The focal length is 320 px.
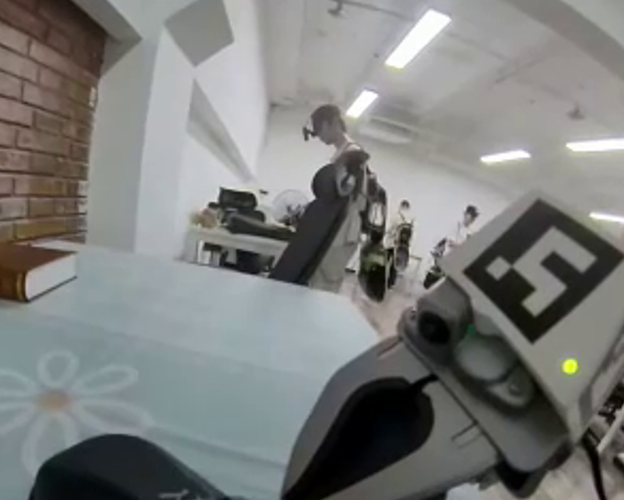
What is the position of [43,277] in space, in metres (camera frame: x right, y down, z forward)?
(-0.365, 0.016, 0.349)

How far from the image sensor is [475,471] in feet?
0.39

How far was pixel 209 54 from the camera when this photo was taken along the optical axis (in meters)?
1.30

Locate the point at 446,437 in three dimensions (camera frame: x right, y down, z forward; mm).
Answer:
(67, 81, 134)

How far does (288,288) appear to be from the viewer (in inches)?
30.12

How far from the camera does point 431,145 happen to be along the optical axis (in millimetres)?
5801

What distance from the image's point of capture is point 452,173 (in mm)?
5888

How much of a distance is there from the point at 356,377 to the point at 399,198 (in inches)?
228.06

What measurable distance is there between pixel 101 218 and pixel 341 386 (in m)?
1.07

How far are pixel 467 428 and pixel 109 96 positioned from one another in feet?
3.97

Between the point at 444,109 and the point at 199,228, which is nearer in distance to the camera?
the point at 199,228

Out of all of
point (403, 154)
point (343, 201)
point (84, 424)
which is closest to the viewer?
point (84, 424)

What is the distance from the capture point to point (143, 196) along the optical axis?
101.1 centimetres

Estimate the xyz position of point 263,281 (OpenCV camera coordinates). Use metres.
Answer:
(-0.113, 0.073, 0.758)

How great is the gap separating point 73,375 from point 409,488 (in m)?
0.26

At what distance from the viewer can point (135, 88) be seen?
933 millimetres

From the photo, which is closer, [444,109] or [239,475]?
[239,475]

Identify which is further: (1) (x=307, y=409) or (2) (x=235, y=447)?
(1) (x=307, y=409)

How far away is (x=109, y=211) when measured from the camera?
956mm

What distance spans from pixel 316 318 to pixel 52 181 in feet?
2.69

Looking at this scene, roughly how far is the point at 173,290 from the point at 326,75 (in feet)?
16.51

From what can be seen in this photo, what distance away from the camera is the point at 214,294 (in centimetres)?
55.3

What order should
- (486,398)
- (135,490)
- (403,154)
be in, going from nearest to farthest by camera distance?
(135,490), (486,398), (403,154)
